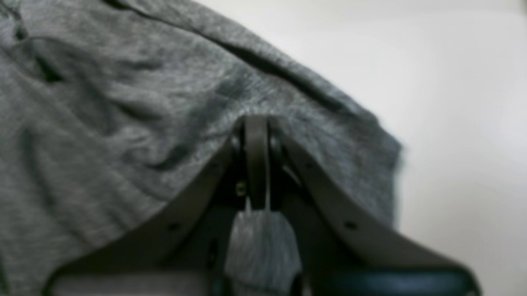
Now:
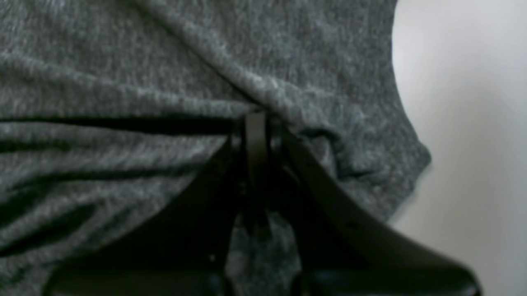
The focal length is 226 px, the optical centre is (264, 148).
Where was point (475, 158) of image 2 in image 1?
out of view
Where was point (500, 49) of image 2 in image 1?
out of view
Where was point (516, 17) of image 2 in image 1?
out of view
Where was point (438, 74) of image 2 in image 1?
out of view
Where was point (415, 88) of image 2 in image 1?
out of view
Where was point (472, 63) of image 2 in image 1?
out of view
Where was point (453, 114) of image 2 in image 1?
out of view
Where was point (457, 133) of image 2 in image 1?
out of view
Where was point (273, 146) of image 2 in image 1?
on the gripper
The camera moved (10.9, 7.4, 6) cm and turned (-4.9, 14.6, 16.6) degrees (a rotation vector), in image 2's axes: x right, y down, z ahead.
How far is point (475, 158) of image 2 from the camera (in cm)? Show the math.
In image 1: out of view, so can't triangulate
Depth by eye ≈ 13.9 cm
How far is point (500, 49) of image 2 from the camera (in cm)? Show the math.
In image 1: out of view, so can't triangulate
Depth by eye ≈ 15.4 cm
